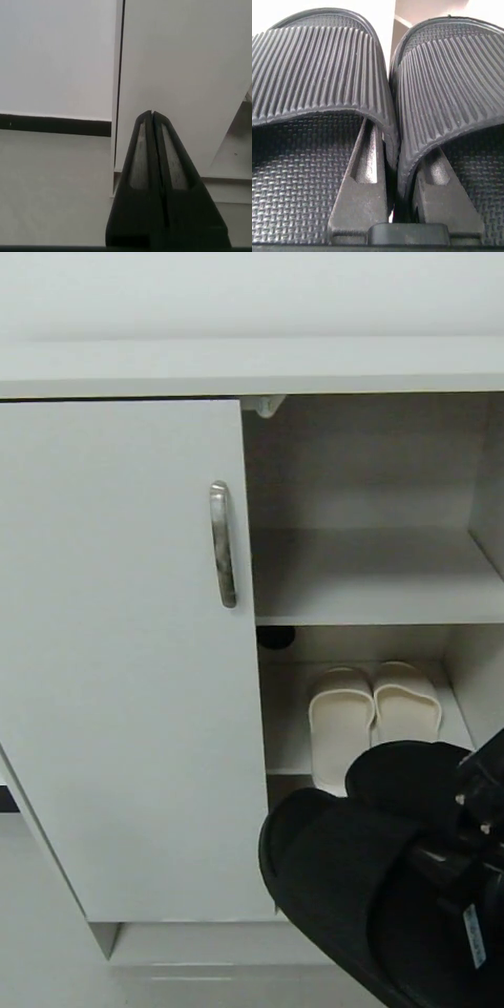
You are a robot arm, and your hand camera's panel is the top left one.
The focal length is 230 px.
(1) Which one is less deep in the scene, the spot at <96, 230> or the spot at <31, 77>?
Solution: The spot at <96, 230> is nearer.
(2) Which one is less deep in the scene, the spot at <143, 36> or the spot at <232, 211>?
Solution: The spot at <143, 36> is nearer.
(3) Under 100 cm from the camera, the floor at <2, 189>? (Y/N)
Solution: Y
